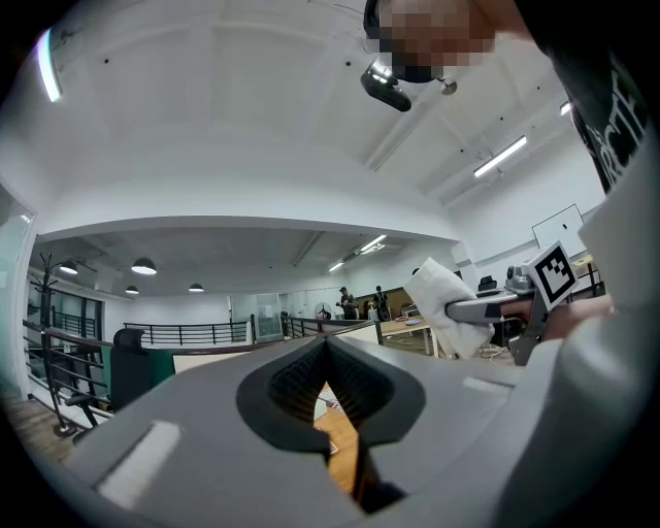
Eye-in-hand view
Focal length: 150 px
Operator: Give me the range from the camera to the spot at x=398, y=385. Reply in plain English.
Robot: 5.0 cm, roughly.
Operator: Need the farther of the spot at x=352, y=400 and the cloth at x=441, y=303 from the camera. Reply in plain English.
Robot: The more distant is the cloth at x=441, y=303.
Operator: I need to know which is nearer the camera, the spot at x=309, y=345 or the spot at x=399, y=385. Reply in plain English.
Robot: The spot at x=399, y=385 is closer to the camera.
